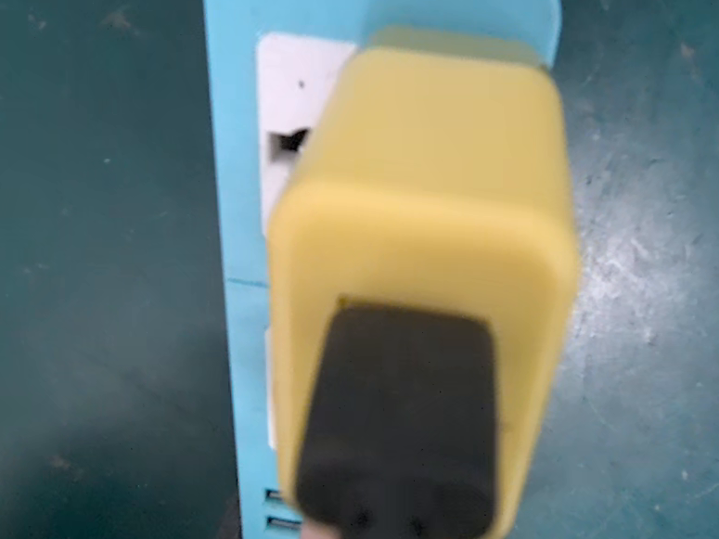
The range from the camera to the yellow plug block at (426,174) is 6cm.
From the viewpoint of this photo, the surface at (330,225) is 6cm away.
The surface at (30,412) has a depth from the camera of 20cm.
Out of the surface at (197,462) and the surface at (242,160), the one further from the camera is the surface at (197,462).
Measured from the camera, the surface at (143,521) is 22cm away.
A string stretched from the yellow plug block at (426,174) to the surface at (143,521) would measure 20cm.
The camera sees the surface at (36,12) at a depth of 14cm.
